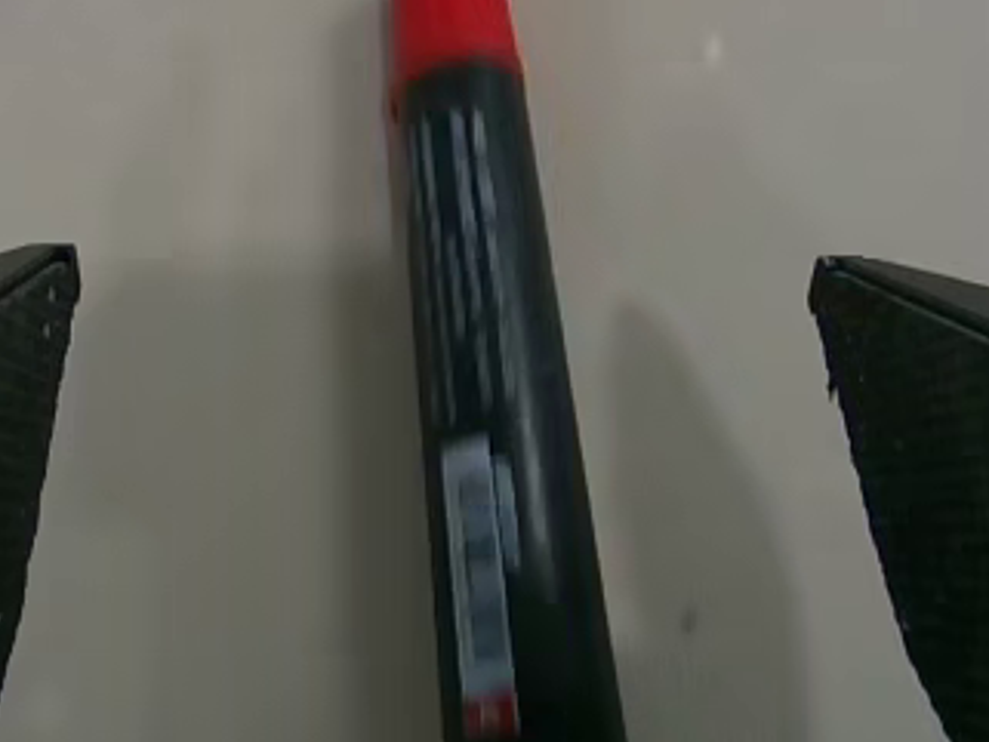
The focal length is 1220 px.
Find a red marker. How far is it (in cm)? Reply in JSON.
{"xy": [531, 709], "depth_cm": 11.0}
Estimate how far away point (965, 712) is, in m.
0.08
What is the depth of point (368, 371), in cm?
14.5
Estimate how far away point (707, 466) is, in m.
0.13
